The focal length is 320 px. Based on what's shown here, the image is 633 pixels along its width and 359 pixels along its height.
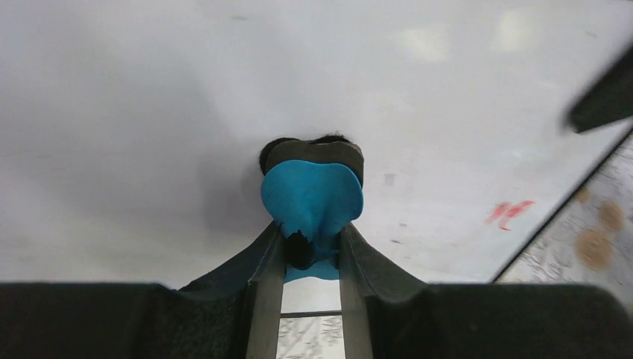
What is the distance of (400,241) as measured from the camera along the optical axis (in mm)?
164

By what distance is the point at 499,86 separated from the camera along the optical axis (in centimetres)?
11.3

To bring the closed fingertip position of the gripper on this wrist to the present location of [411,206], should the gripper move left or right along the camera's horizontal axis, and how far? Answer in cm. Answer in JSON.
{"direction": "right", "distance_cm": 4.6}

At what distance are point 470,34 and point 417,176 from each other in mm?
57

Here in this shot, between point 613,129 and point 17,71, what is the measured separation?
0.708 ft

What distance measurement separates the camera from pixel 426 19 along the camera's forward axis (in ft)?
0.305

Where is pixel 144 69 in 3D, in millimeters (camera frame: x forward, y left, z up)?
(88, 48, 31)

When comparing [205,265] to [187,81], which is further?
[205,265]

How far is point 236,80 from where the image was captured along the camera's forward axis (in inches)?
3.71

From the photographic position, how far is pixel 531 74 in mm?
113

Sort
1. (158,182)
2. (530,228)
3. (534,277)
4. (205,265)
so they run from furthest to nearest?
(534,277)
(530,228)
(205,265)
(158,182)

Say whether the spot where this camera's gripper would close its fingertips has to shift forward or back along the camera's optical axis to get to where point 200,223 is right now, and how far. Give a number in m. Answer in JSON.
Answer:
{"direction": "back", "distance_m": 0.018}

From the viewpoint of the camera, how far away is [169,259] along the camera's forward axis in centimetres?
14.5

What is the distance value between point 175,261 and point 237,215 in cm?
4.2

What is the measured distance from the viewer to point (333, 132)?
0.371 ft

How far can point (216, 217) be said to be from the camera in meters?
0.130

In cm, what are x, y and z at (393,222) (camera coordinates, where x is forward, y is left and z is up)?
(15.3, -3.6, -1.9)

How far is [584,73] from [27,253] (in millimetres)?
224

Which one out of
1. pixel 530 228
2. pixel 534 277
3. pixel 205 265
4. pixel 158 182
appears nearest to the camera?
pixel 158 182

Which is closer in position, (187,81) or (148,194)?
(187,81)

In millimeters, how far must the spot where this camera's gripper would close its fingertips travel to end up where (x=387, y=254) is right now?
49

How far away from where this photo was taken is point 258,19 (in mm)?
84

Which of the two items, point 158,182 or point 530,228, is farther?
point 530,228

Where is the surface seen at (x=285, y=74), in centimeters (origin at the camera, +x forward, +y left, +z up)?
(9.6, 1.0, 3.2)

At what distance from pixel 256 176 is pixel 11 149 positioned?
7.4 centimetres

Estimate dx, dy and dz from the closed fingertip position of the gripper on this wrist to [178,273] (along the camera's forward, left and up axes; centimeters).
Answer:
(0.3, 6.4, -2.4)

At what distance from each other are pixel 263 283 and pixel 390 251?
0.104 meters
